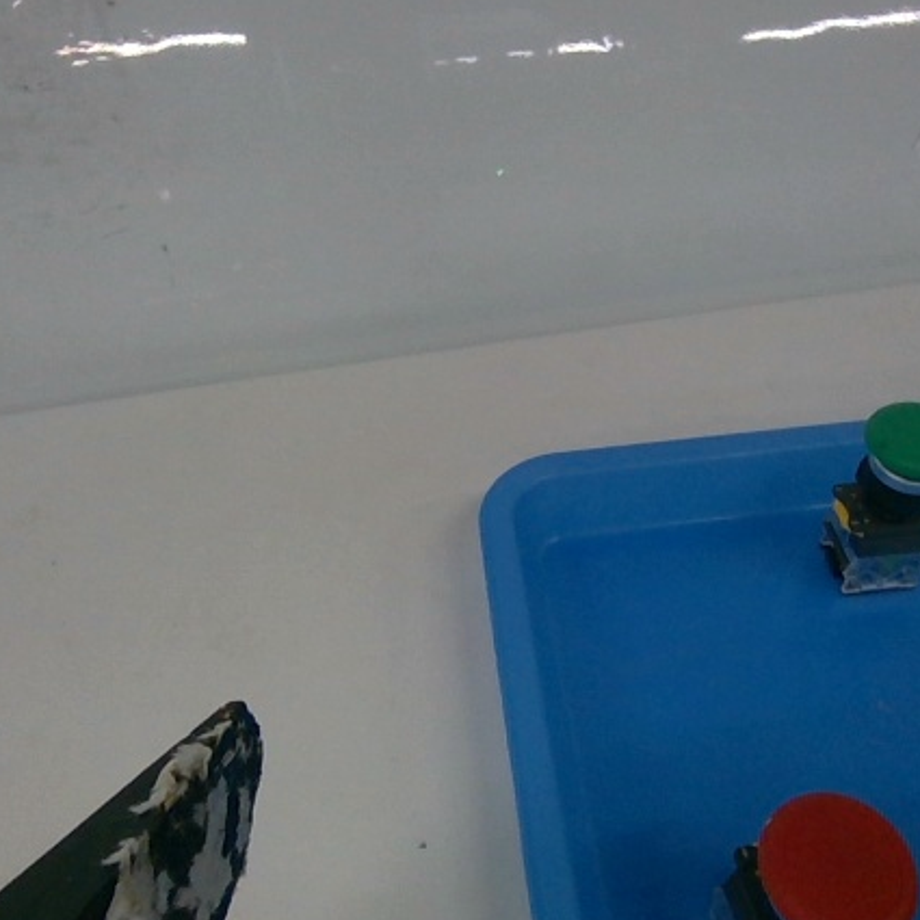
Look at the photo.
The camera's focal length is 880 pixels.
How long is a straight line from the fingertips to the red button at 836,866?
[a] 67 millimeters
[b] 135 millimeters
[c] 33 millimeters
b

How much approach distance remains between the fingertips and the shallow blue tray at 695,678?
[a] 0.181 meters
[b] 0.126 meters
a

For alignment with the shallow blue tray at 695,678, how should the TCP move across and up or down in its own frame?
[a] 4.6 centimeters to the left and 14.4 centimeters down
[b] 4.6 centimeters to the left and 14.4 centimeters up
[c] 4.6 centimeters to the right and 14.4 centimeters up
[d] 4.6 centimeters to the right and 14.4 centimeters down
d

